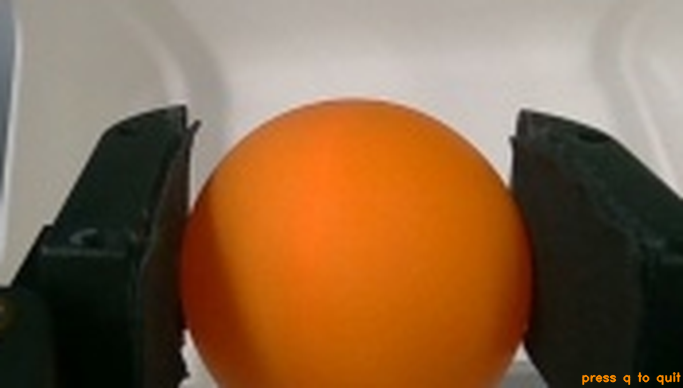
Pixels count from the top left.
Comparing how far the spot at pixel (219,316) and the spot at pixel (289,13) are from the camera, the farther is the spot at pixel (289,13).
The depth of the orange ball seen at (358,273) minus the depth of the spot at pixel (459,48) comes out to -262 mm.
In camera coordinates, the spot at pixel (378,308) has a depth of 85 mm.
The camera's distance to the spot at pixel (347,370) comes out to 85 mm.
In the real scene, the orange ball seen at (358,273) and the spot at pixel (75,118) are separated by 205 mm, point to point.
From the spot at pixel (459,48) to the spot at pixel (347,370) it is 278 mm.
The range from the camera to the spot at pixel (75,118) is 268 mm.
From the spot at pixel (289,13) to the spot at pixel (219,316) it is 248 mm.
